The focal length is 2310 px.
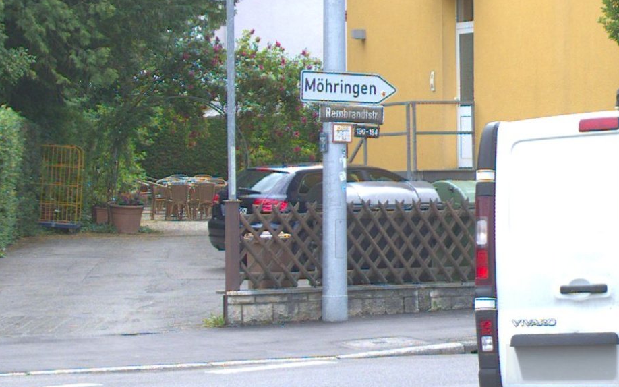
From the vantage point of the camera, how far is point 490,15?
3721 centimetres

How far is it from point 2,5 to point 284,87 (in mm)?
8744

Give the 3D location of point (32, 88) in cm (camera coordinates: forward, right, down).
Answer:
(3952, -473, -178)

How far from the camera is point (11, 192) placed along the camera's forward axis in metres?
34.1

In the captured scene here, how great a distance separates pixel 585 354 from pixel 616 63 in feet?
63.0

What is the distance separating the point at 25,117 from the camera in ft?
112

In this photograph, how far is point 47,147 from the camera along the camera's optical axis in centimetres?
3812

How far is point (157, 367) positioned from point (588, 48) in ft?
40.8

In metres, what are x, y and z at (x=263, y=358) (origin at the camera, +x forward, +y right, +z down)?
(21.47, -0.42, 1.52)

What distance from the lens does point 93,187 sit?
40979 mm

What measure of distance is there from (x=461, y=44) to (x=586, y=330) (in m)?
23.2

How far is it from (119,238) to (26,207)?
321 cm

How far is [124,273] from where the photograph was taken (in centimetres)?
3084

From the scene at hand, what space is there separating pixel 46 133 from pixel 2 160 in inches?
266

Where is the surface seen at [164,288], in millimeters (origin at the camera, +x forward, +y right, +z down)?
(28995, -1819, 1182)

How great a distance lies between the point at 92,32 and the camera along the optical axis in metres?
39.6

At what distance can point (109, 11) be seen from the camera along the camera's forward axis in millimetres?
40955

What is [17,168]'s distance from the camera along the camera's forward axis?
34.3 m
